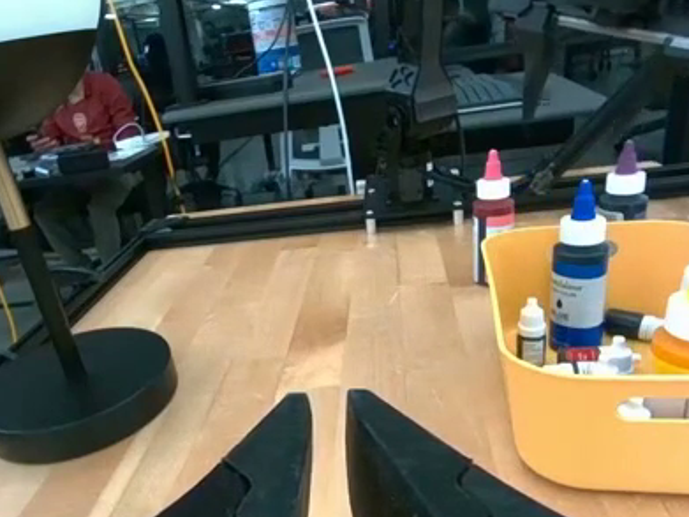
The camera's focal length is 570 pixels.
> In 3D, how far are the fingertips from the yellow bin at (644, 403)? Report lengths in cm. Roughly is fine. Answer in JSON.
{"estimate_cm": 22}
